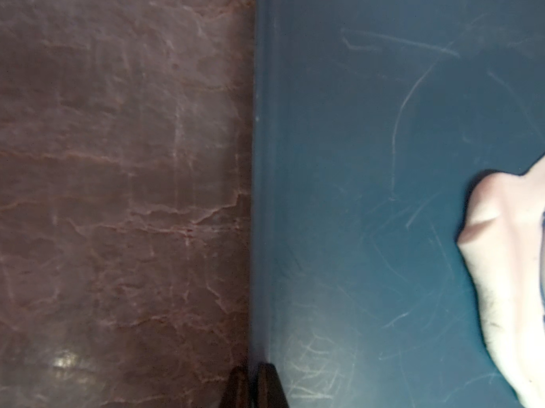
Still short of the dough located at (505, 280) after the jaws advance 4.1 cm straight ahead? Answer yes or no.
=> no
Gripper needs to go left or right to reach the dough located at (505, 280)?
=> right
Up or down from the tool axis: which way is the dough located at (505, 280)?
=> up
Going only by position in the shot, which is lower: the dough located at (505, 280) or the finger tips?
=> the finger tips
